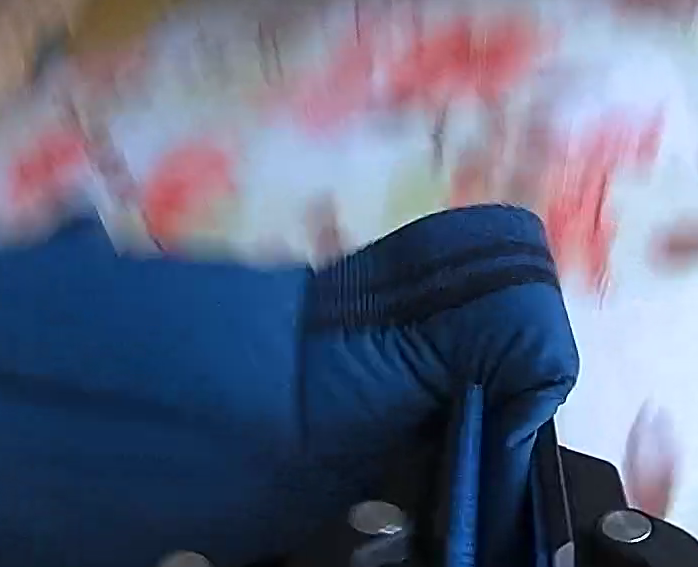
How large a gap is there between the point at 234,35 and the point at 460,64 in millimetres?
144

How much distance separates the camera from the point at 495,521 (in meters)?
0.097

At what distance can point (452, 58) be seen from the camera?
0.820 ft

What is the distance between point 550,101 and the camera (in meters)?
0.216

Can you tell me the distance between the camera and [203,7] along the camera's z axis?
2.408 feet

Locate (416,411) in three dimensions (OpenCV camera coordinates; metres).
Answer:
(0.013, 0.025, 0.120)

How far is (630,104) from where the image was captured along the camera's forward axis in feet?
0.668

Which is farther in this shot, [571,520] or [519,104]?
[519,104]

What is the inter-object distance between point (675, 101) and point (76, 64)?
37.1cm

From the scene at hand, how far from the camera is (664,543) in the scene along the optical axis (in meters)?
0.068

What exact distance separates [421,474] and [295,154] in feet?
0.562

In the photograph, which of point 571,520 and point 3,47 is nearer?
point 571,520

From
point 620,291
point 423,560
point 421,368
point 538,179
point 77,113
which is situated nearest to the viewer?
point 423,560

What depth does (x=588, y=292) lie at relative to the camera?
0.166 m

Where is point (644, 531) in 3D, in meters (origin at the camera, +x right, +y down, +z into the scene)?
(0.038, 0.034, 0.071)

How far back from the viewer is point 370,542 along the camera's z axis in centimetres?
7.7

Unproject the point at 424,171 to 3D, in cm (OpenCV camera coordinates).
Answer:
(2.6, -3.9, 21.4)

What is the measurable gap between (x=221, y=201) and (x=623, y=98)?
6.30 inches

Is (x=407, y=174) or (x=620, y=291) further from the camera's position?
(x=407, y=174)

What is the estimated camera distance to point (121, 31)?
786 mm

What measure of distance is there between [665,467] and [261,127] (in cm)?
20.7

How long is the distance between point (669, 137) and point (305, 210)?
13.2 centimetres

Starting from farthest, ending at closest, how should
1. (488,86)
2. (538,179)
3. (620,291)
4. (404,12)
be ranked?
(404,12) > (488,86) > (538,179) > (620,291)
